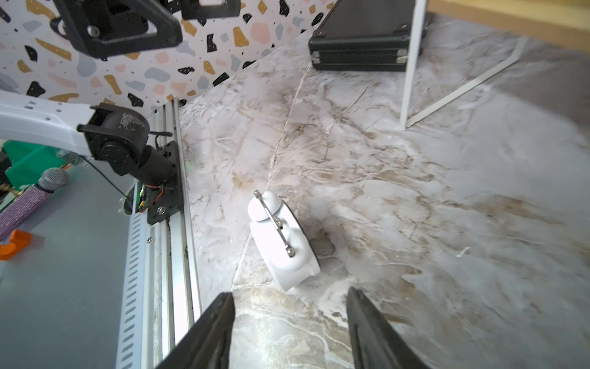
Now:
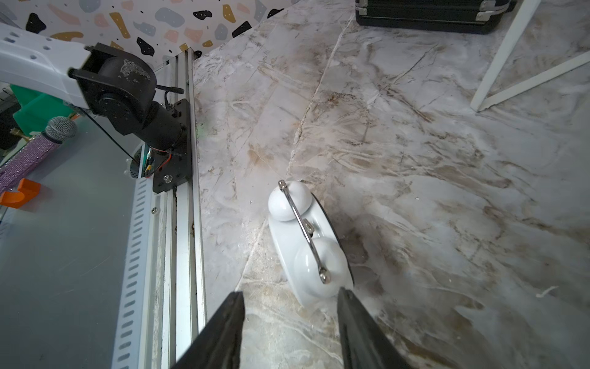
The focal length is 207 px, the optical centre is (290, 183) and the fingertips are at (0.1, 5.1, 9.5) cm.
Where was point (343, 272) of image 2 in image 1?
[305, 249]
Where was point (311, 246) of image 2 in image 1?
[280, 234]
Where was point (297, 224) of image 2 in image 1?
[270, 221]
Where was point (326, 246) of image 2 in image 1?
[291, 231]
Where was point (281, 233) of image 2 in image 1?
[259, 230]
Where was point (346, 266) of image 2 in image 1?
[308, 246]
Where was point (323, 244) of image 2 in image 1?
[288, 231]
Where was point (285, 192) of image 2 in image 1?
[259, 198]
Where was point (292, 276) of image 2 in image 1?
[274, 271]
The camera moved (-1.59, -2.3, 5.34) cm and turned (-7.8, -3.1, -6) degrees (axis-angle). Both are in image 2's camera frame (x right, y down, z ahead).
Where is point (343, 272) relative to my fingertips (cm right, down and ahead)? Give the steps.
In image 1: (305, 249)
Lens distortion: small
With the camera's turn undone = (305, 249) rotated by (7.8, 3.1, 6) degrees = (310, 221)
Disparity in y = 221 - 272 = -51 px
Pixels from centre = 221 - 183 = 38 px
Depth = (focal length × move down - pixels from centre × move ahead) / disparity = (207 × (-2.3) - 38 × 5.34) / (-51) = (-476.1 - 202.92) / (-51) = -679.02 / (-51) = 13.3 cm
Right of the camera ≈ 3.4 cm
Down from the camera ≈ 5.4 cm
From the fingertips = (right, down, depth) - fingertips = (3.4, 5.4, 13.3) - (0.1, 5.1, 9.5) = (3.3, 0.3, 3.8) cm
Between the fingers? no
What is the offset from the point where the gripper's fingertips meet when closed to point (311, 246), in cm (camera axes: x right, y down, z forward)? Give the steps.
In image 1: (280, 234)
Lens distortion: small
With the camera's turn undone = (280, 234) rotated by (7.8, 3.1, 6) degrees = (288, 204)
Disparity in y = 204 - 246 = -42 px
Pixels from centre = 204 - 183 = 21 px
Depth = (focal length × move down - pixels from centre × move ahead) / disparity = (207 × (-2.3) - 21 × 5.34) / (-42) = (-476.1 - 112.14) / (-42) = -588.24 / (-42) = 14.0 cm
Right of the camera ≈ 1.4 cm
Down from the camera ≈ 4.0 cm
From the fingertips = (right, down, depth) - fingertips = (1.4, 4.0, 14.0) - (0.1, 5.1, 9.5) = (1.3, -1.1, 4.5) cm
Between the fingers? no
